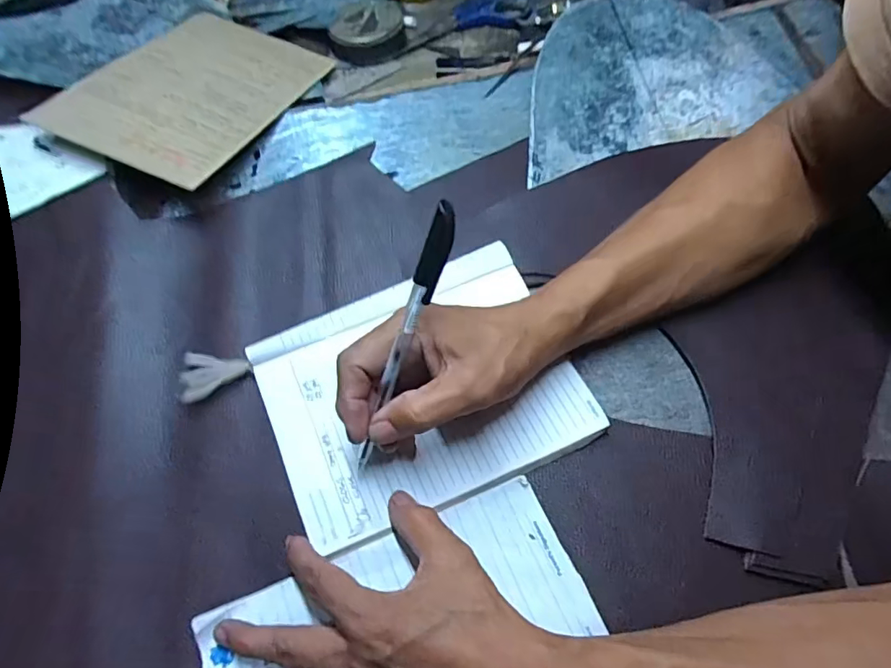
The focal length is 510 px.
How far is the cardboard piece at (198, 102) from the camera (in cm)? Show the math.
Endpoints: (24, 120), (333, 63)
Actual size ≈ 28.0 cm
Size in pixels = √((333 - 24)² + (120 - 63)²) = 314 px
Depth = focal length × actual size / size in pixels = 510 × 28.0 / 314 = 45.5 cm
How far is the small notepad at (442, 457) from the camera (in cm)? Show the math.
Endpoints: (292, 494), (575, 368)
Actual size ≈ 20.7 cm
Size in pixels = √((575 - 292)² + (494 - 368)²) = 310 px
Depth = focal length × actual size / size in pixels = 510 × 20.7 / 310 = 34.1 cm
